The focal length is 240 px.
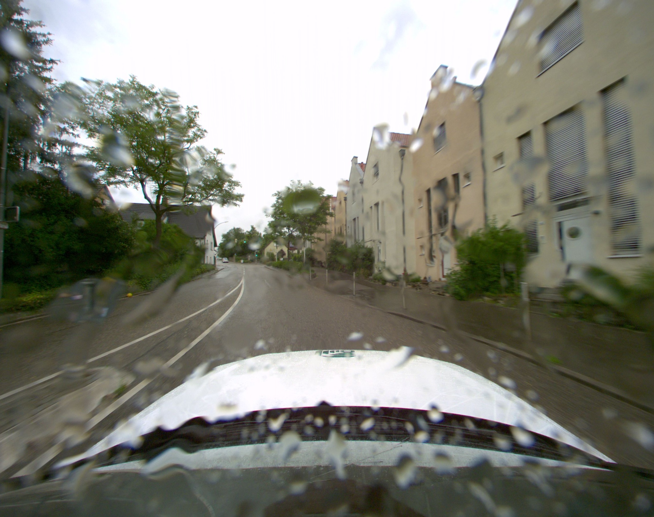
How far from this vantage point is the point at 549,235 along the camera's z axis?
7.27m

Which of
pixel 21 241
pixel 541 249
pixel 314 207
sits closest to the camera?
pixel 541 249

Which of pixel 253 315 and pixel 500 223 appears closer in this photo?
pixel 253 315

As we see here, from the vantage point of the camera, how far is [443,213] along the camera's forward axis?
11.9 meters

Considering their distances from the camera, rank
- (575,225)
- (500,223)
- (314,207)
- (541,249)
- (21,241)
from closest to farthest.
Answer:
1. (575,225)
2. (541,249)
3. (500,223)
4. (21,241)
5. (314,207)

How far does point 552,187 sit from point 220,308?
10.9 m

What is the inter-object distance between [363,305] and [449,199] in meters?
7.00

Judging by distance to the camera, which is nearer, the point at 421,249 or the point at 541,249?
the point at 541,249

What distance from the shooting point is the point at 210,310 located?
307 inches

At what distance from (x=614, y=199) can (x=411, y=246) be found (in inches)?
342

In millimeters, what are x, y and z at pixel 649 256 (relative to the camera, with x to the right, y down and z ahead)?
(6632, -5, 5111)

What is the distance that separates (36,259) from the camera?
1055 centimetres

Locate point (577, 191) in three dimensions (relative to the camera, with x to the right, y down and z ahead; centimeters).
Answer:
(640, -167, 636)

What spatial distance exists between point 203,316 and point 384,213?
12.3 meters

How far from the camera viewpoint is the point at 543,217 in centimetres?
731

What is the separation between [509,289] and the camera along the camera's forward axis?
7.69m

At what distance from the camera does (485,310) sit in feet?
24.9

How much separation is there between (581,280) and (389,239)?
10.0 metres

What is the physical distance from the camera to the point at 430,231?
13.1m

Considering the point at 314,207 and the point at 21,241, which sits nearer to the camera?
the point at 21,241

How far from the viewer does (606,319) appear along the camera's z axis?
4.69m

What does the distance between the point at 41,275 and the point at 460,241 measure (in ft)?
58.1

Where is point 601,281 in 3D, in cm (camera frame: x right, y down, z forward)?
(663, 58, 601)
